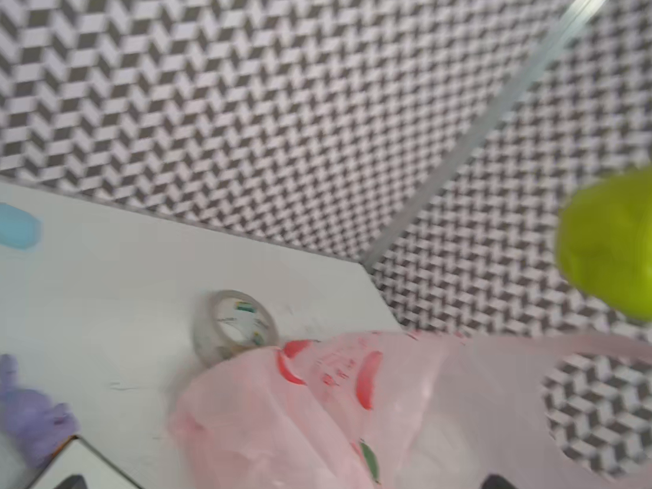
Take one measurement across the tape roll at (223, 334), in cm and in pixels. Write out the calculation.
Real size: about 10.8 cm
Opposite edges: (193, 335), (267, 311)
Size in pixels = sqrt((267 - 193)^2 + (335 - 311)^2) = 78 px
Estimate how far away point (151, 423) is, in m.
0.40
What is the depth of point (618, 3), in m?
0.64
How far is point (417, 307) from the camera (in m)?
0.89
